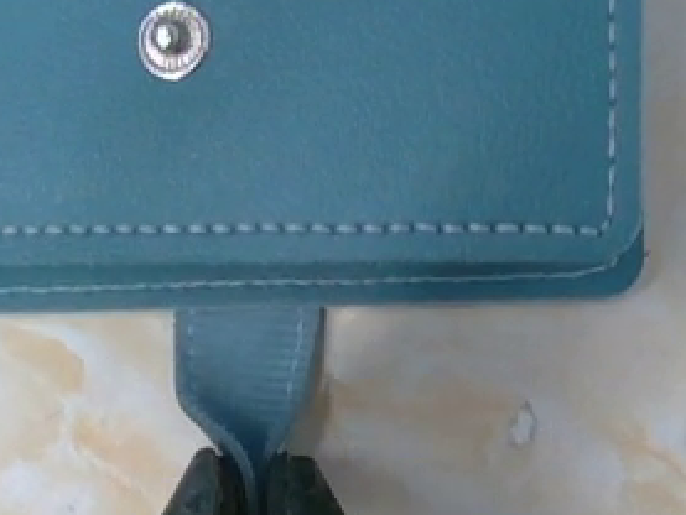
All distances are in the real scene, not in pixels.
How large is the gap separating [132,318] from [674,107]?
7.9 centimetres

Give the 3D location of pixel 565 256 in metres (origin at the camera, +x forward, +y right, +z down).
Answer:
(0.119, 0.024, 0.000)

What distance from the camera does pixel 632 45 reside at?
0.119 meters

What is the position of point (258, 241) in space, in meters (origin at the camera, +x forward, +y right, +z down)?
(0.124, -0.010, -0.002)

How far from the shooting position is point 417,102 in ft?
0.398

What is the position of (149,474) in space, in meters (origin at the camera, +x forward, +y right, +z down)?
(0.155, -0.028, 0.032)

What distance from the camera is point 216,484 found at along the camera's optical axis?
0.126 metres

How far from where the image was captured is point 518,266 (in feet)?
0.412

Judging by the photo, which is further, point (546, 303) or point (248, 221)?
point (546, 303)

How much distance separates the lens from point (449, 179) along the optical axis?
4.74 inches

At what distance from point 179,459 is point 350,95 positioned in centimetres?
6.2

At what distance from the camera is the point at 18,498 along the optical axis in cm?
15.8

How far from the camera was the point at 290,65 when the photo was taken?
12.3 cm

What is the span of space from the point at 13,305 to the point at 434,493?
6.4cm

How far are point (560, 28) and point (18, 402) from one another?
0.094 meters

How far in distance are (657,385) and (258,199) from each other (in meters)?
0.059

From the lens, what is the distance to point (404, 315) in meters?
0.148

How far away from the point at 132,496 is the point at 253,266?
47 mm

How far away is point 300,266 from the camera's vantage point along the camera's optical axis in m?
0.131
